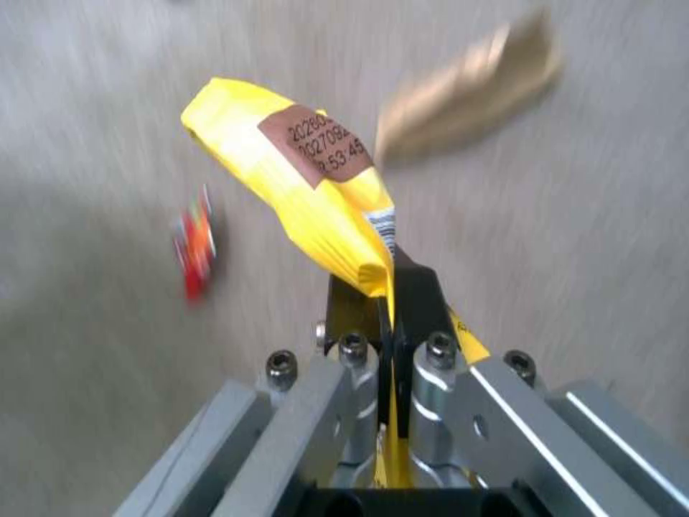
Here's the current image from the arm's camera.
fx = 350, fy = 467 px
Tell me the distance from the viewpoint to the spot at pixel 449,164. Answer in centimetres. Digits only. 34.9
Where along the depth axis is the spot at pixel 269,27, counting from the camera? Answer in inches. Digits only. 17.7
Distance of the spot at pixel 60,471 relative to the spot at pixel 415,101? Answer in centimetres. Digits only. 37.0
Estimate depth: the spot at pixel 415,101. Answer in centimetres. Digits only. 33.2
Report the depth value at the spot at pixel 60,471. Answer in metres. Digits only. 0.256
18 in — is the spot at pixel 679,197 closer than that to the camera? Yes
